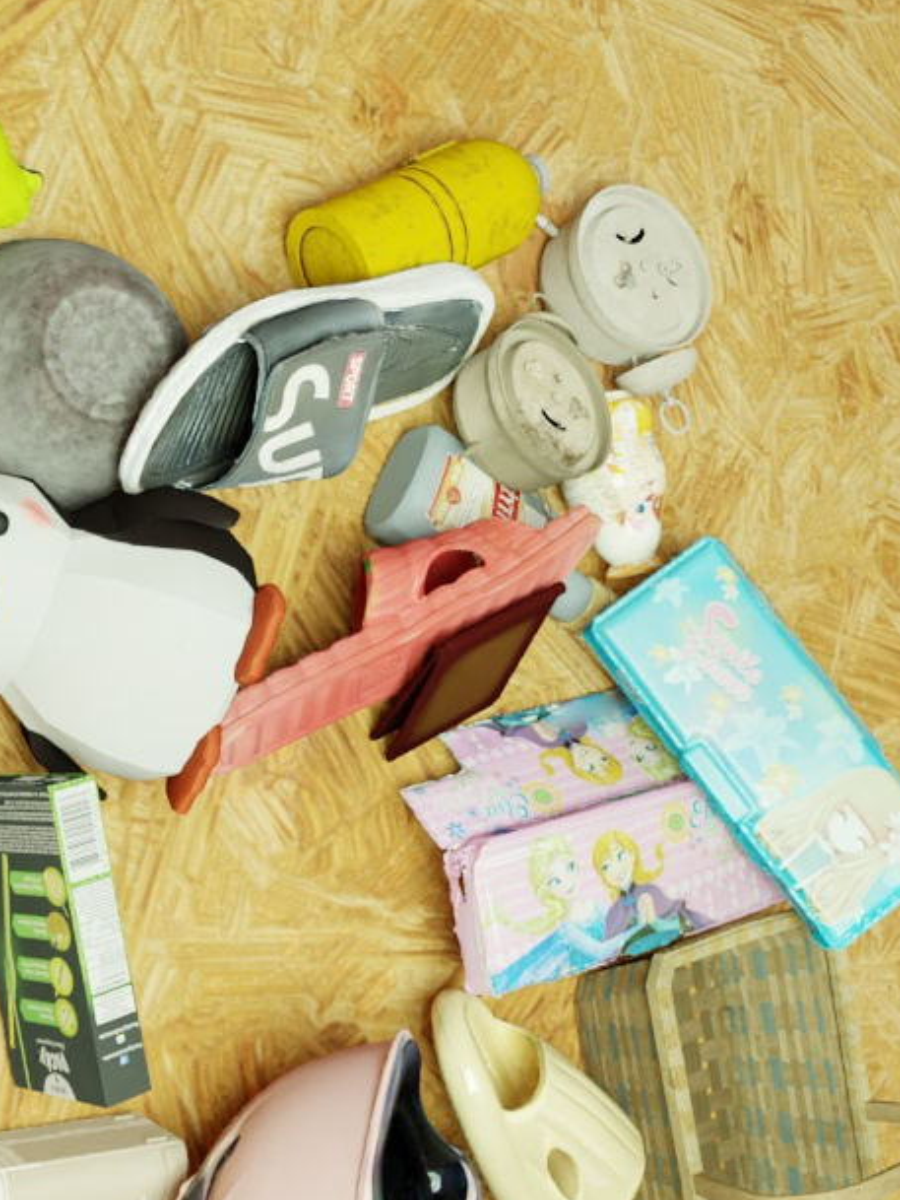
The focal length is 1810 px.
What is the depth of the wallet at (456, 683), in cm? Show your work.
Edge pixels: (559, 583), (387, 759)
Real size ≈ 13.3 cm
Size in pixels = √((559 - 387)² + (759 - 583)²) = 246 px
Depth = focal length × real size / size in pixels = 1810 × 13.3 / 246 = 97.9 cm
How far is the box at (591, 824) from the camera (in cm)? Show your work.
Edge pixels: (464, 988), (778, 886)
Real size ≈ 18.6 cm
Size in pixels = √((778 - 464)² + (988 - 886)²) = 330 px
Depth = focal length × real size / size in pixels = 1810 × 18.6 / 330 = 102.0 cm
